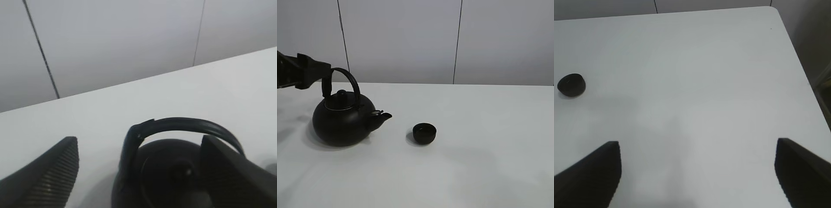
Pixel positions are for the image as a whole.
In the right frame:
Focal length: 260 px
axial distance tip to the teacup located at [571, 85]	35 cm.
sideways alignment to the teacup located at [571, 85]	22 cm to the left.
